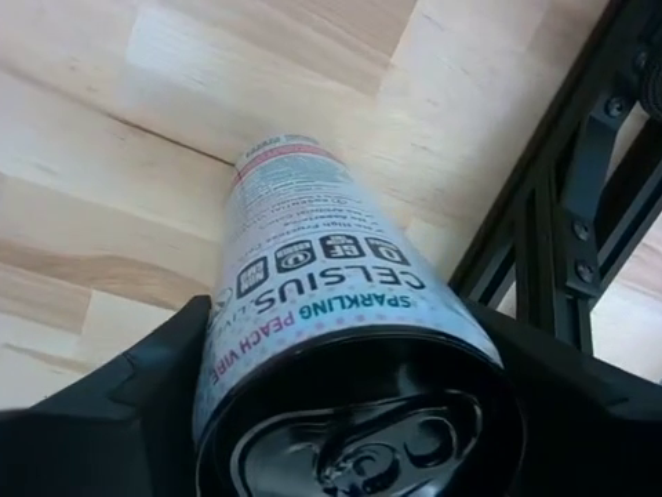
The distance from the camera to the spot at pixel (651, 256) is 0.266m.
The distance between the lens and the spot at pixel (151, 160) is 0.197m.
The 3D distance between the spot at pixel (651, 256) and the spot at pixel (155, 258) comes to 0.275m.
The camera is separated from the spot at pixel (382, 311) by 0.069m.
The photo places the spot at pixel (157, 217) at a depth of 0.208m.
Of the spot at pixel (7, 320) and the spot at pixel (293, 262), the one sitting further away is the spot at pixel (7, 320).
